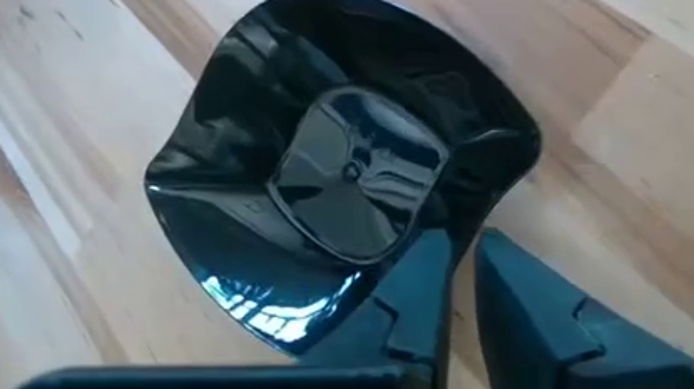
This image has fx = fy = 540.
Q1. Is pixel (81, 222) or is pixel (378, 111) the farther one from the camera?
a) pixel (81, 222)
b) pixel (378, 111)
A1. a)

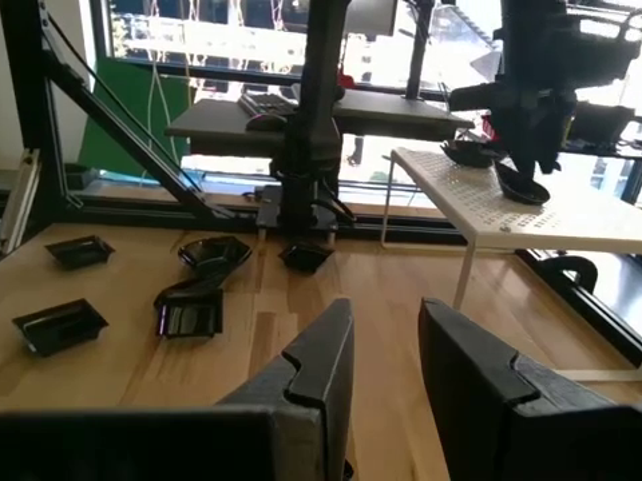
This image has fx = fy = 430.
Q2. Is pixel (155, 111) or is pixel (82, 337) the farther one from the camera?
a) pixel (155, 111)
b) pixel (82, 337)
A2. a)

